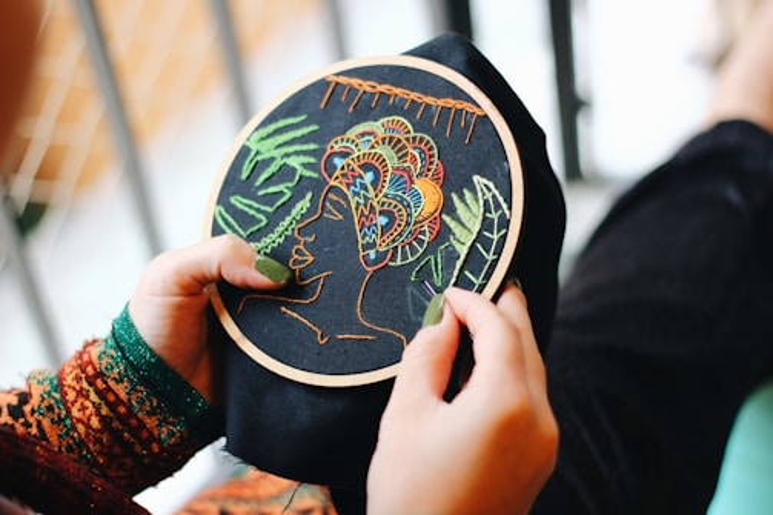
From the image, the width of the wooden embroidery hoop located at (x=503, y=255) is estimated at 6 inches.
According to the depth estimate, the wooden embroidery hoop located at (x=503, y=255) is 22 inches from the camera.
